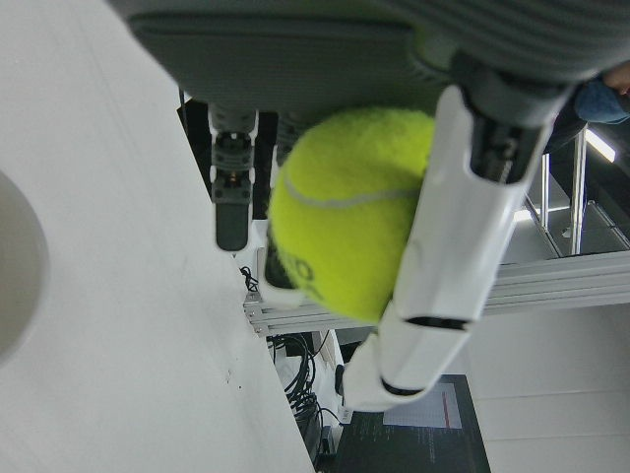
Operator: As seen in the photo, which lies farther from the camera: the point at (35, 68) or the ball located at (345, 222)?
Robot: the point at (35, 68)
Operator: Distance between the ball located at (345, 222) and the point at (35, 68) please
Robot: ~35.3 centimeters
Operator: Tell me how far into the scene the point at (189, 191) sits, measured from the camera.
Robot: ~55.1 centimeters
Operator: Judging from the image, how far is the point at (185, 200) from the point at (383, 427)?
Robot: ~77.5 centimeters
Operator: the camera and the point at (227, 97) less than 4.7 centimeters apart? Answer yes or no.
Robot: no
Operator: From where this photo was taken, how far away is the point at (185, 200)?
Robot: ~54.1 centimeters
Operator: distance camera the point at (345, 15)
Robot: ~7.4 centimeters
